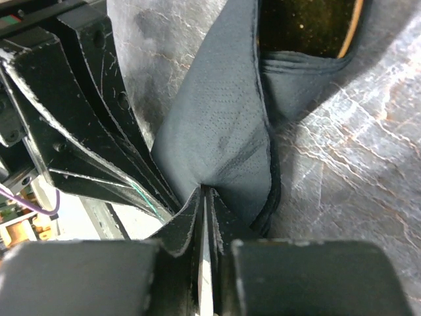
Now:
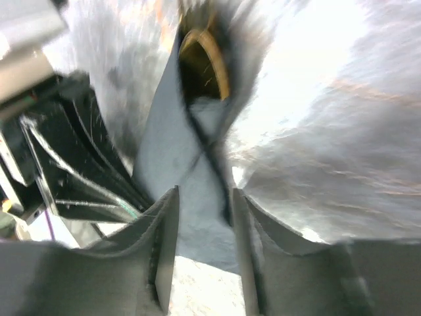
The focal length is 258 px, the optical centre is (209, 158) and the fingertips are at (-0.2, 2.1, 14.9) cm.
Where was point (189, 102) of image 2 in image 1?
[263, 56]
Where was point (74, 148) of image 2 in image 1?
[72, 103]
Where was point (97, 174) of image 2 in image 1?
[103, 143]
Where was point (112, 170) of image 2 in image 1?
[125, 139]
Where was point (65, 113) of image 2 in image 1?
[63, 49]
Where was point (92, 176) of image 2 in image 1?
[96, 146]
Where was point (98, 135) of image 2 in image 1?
[110, 89]
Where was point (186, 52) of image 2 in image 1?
out of view
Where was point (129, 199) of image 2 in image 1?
[142, 180]
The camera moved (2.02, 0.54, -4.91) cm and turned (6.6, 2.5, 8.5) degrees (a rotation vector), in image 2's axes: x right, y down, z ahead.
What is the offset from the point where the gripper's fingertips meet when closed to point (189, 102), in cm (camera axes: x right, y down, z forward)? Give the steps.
Same point in image 1: (263, 56)
Lens distortion: small
Without the rotation = (263, 56) rotated by (-6.6, -2.5, -8.5) degrees = (237, 84)
Parallax in x = 237 - 189 = 48 px
Pixels from centre = 237 - 209 = 28 px
Depth = (focal length · move right - pixels from centre · move ahead) / parallax = (258 · 2.02 - 28 · (-4.91)) / 48 = (521.16 - (-137.48)) / 48 = 658.64 / 48 = 13.7 cm
Right of the camera = (x - centre x) · depth / focal length = (189 - 209) · 13.7 / 258 = -1.1 cm
Down from the camera = (y - centre y) · depth / focal length = (102 - 158) · 13.7 / 258 = -3.0 cm
From the fingertips = (right, down, depth) - fingertips = (-1.1, -3.0, 13.7) - (-0.2, 2.1, 14.9) = (-0.9, -5.1, -1.2) cm
Would closing now pinch that exact spot? no
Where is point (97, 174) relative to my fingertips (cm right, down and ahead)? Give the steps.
Same point in image 1: (103, 143)
Lens distortion: small
Without the rotation = (103, 143) rotated by (-6.6, -2.5, -8.5) degrees = (90, 190)
Parallax in y = 190 - 174 = 16 px
Pixels from centre = 190 - 158 = 32 px
Depth = (focal length · move down - pixels from centre · move ahead) / parallax = (258 · 0.54 - 32 · (-4.91)) / 16 = (139.32 - (-157.12)) / 16 = 296.44 / 16 = 18.5 cm
Right of the camera = (x - centre x) · depth / focal length = (97 - 209) · 18.5 / 258 = -8.0 cm
Down from the camera = (y - centre y) · depth / focal length = (174 - 158) · 18.5 / 258 = 1.1 cm
From the fingertips = (right, down, depth) - fingertips = (-8.0, 1.1, 18.5) - (-0.2, 2.1, 14.9) = (-7.8, -1.0, 3.6) cm
Would closing now pinch that exact spot? no
